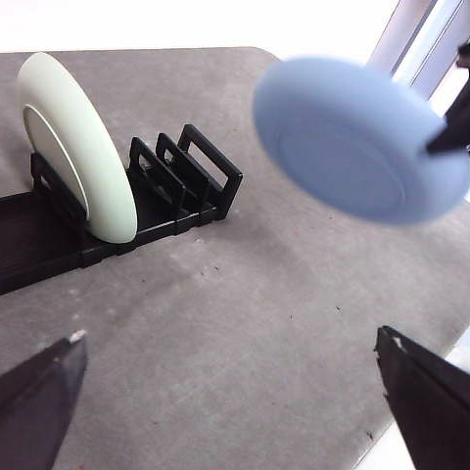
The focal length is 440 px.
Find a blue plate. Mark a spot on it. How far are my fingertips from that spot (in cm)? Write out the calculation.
Where the fingertips would meet: at (236, 342), depth ≈ 12.3 cm
Blue plate: at (346, 131), depth ≈ 36.4 cm
Forward = object depth - fingertip depth = 36.4 - 12.3 = 24.1 cm
Right of the fingertips ≈ 9.2 cm
Down from the fingertips ≈ -11.4 cm
Total distance = √(forward² + right² + down²) = √(24.1² + 9.2² + (-11.4)²) = 28.2 cm
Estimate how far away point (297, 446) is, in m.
0.42
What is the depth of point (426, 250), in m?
0.75
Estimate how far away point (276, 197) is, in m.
0.71
